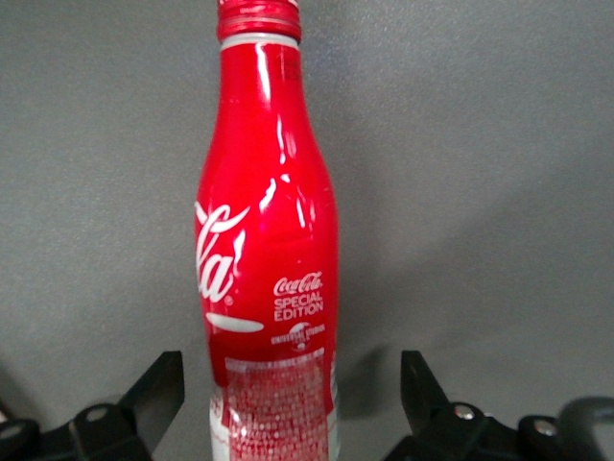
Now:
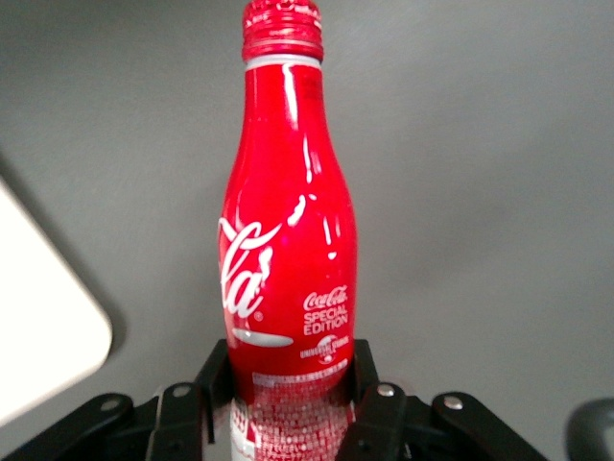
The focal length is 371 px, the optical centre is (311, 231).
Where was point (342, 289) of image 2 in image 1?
moved
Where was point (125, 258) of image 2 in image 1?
[33, 324]
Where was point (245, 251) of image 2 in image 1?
moved
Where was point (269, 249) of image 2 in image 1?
moved
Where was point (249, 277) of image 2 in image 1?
moved
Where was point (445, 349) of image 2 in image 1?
out of view
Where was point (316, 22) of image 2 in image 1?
moved
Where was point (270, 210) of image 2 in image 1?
moved
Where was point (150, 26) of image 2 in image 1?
out of view
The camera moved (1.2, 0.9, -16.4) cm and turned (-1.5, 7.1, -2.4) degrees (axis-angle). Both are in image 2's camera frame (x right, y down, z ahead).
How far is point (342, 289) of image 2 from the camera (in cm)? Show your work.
Same point in image 1: it moved, so can't triangulate
Estimated depth ≈ 12.1 cm
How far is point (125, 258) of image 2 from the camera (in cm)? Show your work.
Same point in image 1: (33, 324)
Lens distortion: small
With the camera's turn undone = (33, 324) rotated by (1.5, -7.1, 2.4) degrees = (-48, 310)
Shift in x = -48 - 125 = -173 px
Pixels from centre = -48 - 311 = -359 px
Depth = (focal length × move right - pixels from centre × move ahead) / shift = (371 × 1.2 - (-359) × (-16.4)) / (-173) = (445.2 - 5887.6) / (-173) = -5442.4 / (-173) = 31.5 cm
